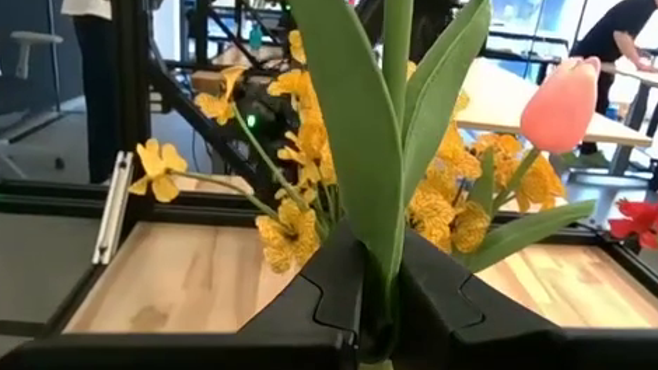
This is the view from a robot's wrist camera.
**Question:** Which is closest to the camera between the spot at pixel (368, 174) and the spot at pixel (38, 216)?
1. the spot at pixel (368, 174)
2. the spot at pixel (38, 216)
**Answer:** 1. the spot at pixel (368, 174)

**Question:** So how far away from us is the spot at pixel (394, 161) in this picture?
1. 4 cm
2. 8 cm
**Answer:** 2. 8 cm

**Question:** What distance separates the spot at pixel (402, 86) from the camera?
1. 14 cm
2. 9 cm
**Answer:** 2. 9 cm

